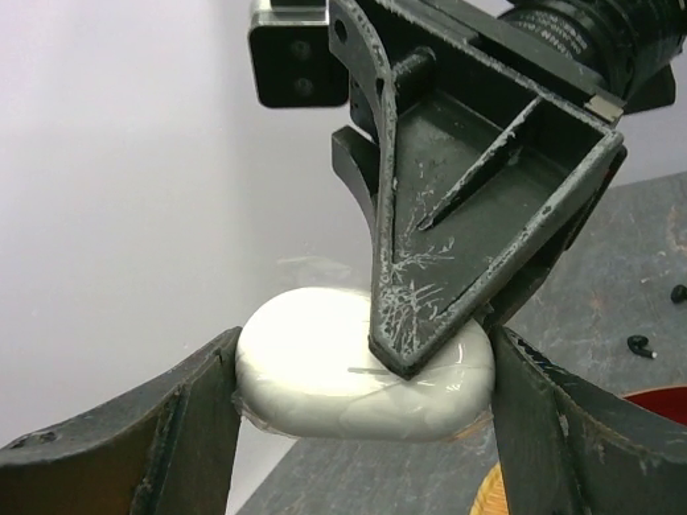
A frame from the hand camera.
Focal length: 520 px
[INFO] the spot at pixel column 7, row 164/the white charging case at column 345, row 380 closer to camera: The white charging case at column 345, row 380
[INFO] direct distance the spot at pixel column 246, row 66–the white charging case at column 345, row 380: 73.8 centimeters
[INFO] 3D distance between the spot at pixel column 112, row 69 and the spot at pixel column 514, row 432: 70.1 centimeters
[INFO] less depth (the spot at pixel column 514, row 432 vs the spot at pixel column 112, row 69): The spot at pixel column 514, row 432
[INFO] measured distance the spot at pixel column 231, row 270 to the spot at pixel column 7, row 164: 28.3 centimeters
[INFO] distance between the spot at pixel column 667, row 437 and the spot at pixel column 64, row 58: 73.5 centimeters
